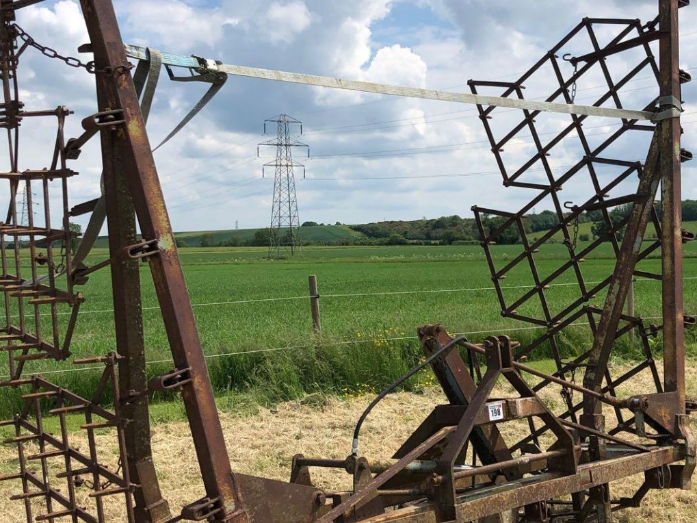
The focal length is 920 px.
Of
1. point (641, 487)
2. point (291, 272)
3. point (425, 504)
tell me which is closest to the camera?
point (425, 504)

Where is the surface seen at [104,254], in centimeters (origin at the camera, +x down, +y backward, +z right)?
(-3, -464, -122)

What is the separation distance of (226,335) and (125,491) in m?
10.6

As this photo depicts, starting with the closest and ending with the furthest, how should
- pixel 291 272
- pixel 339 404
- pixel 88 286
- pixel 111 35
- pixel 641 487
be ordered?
pixel 111 35 < pixel 641 487 < pixel 339 404 < pixel 88 286 < pixel 291 272

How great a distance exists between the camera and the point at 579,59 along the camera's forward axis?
20.4ft

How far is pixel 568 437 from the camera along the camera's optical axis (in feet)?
16.1

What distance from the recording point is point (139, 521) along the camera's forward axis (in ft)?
13.5

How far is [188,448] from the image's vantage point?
8.88 meters

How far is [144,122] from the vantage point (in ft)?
12.3

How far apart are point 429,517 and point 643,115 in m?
2.99

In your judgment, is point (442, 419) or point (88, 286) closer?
point (442, 419)

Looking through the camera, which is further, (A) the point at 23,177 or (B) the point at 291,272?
(B) the point at 291,272

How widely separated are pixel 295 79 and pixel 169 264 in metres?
1.09

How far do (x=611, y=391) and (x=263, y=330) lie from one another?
30.2ft

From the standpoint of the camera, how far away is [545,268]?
30261 mm

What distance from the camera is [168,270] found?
3.60 m

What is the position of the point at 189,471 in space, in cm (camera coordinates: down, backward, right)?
(179, -793, -136)

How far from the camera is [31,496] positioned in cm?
425

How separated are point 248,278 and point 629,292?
3669 centimetres

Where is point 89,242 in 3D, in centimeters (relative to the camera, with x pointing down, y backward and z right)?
(-9, -427, -119)

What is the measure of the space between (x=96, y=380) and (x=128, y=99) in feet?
25.6

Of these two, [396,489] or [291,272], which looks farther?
[291,272]

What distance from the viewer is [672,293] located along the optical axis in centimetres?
566
